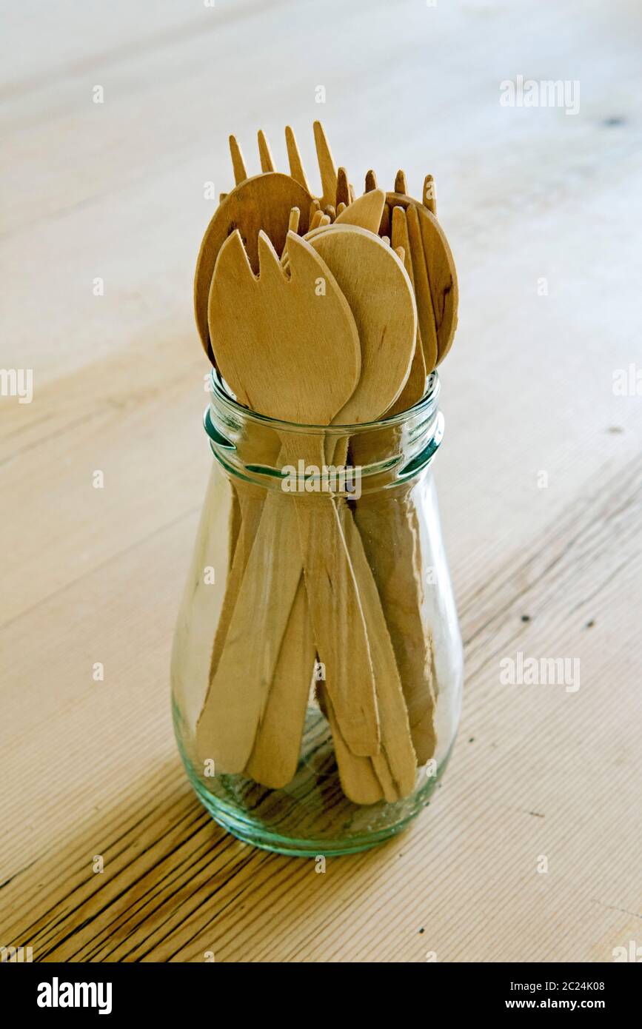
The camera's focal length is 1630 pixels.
Q: What's the grasp width for the clear glass jar at (x=316, y=632) (centimeters)?
A: Looks like 7.1 centimetres.
Q: The clear glass jar at (x=316, y=632) from the jar mouth at (x=327, y=429), distance (centimeters)?
A: approx 5.6 centimetres
Q: Determine whether the jar neck or the clear glass jar at (x=316, y=632) is larger by longest dimension.
A: the clear glass jar
Q: Estimate the actual length of the jar mouth. I need it in centimeters.
A: close to 5.1 centimetres
